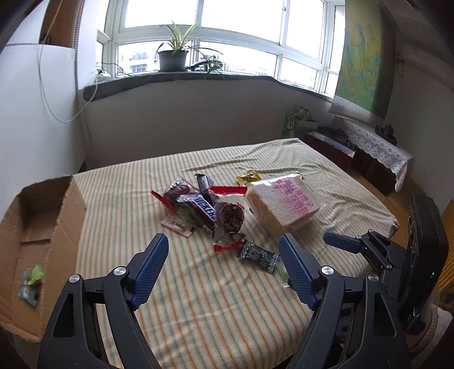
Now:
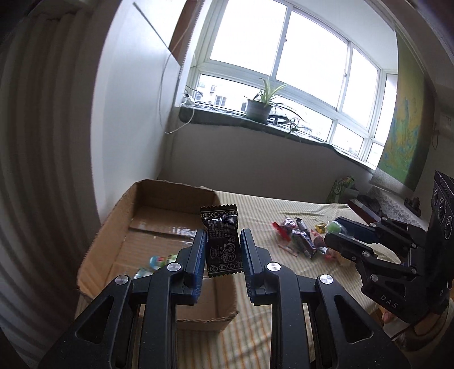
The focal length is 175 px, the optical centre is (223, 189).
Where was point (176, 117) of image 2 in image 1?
[81, 99]
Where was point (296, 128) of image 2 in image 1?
[216, 66]
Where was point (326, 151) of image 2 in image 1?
[265, 83]
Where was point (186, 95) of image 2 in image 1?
[99, 72]
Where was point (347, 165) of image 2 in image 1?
[296, 96]
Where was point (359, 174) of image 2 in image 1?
[315, 104]
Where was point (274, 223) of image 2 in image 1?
[154, 193]
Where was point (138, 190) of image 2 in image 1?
[21, 201]
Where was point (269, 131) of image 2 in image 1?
[185, 78]
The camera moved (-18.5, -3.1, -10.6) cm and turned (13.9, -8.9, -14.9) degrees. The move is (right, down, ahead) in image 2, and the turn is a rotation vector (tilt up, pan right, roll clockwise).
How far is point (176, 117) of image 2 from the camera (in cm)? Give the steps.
Match in image 1: (81, 99)
Lens distortion: too large to triangulate
Depth by eye ≈ 75.0 cm
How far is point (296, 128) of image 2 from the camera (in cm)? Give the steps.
Match in image 1: (216, 66)
Lens distortion: too large to triangulate
Depth by eye ≈ 80.7 cm
